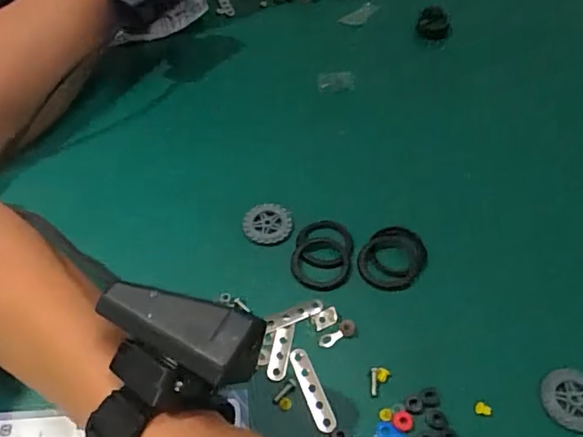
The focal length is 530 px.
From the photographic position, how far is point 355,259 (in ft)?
1.15

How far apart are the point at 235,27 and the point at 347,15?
0.11 meters

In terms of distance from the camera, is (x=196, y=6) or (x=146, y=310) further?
(x=196, y=6)

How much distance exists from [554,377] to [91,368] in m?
0.25

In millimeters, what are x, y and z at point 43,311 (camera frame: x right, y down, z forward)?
(-120, 45, 250)

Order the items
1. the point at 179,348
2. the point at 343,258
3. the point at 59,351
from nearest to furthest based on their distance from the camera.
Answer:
the point at 179,348 < the point at 59,351 < the point at 343,258

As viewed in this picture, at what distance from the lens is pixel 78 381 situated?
22.8cm

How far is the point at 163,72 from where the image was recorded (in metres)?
0.47

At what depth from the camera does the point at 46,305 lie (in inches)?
9.97

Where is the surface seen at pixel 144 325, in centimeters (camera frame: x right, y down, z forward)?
(-6.2, 4.5, 21.9)

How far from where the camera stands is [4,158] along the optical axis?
40.0 cm

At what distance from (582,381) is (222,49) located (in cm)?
39.6

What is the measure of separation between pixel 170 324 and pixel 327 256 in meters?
0.15

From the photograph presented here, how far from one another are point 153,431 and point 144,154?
28.2 centimetres

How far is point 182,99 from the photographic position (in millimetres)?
459

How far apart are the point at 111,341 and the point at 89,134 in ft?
0.78

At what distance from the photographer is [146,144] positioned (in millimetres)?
444

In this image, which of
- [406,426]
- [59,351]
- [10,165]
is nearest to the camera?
[59,351]

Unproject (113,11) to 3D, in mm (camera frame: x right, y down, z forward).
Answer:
(-140, -163, 411)

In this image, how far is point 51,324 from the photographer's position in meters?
0.24

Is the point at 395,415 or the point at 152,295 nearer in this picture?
the point at 152,295

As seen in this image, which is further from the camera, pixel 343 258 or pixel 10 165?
pixel 10 165

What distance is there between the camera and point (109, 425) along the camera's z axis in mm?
214
